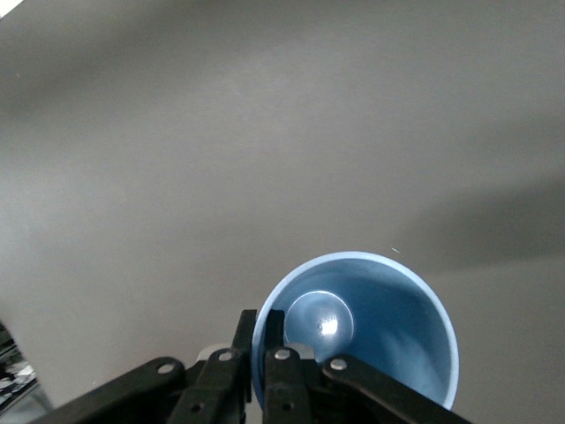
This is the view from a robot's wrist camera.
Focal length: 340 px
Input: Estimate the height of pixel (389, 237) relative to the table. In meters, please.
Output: 0.000 m
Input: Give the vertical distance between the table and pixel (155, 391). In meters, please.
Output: 0.345 m
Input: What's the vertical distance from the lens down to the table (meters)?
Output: 0.400 m
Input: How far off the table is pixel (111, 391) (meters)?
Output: 0.351 m
